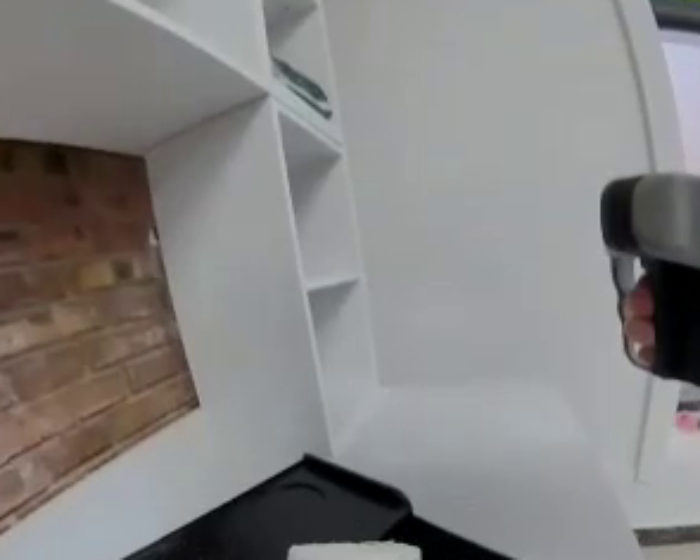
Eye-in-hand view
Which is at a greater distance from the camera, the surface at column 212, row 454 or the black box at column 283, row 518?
surface at column 212, row 454

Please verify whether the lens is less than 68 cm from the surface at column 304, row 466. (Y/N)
Y

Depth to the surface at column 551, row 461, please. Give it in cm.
37.6

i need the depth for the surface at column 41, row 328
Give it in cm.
40.6

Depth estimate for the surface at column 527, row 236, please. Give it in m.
0.917

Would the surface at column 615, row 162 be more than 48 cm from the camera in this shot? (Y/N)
Y

